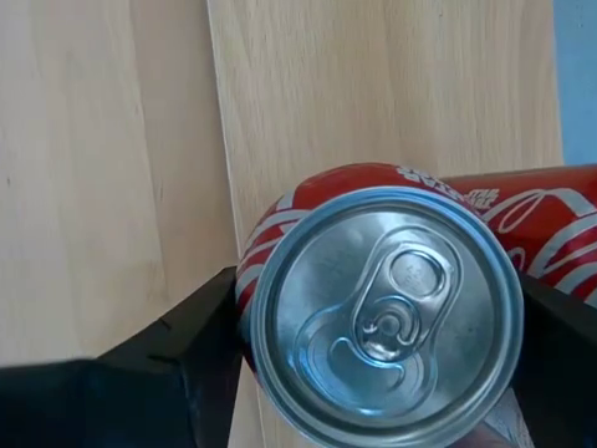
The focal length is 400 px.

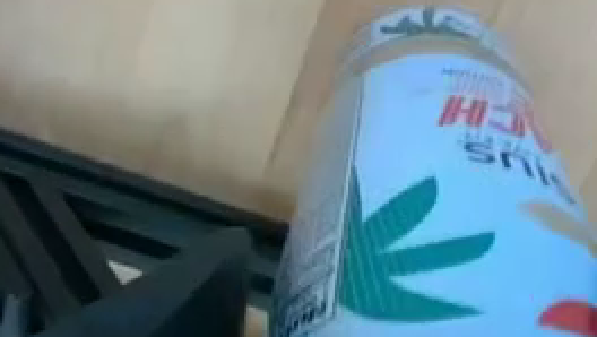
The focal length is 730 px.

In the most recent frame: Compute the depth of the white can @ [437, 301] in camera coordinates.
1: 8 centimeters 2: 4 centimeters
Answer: 1
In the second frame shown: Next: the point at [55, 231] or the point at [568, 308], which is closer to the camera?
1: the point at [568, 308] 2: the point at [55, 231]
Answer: 1
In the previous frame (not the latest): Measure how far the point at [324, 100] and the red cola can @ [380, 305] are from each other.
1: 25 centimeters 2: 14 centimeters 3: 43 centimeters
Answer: 2
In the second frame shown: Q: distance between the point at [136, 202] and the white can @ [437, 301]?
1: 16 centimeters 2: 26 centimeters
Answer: 1
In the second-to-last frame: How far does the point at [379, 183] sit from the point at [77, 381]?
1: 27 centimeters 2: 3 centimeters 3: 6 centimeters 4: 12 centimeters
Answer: 3
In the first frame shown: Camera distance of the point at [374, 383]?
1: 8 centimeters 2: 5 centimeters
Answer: 1
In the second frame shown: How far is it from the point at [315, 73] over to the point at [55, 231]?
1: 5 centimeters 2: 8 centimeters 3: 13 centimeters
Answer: 2
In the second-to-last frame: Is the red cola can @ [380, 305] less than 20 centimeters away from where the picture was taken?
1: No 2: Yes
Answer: 2
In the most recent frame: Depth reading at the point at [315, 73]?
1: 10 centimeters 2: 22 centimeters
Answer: 2
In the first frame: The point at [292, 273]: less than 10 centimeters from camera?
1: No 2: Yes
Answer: 2
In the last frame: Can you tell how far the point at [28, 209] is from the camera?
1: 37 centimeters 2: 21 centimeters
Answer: 2
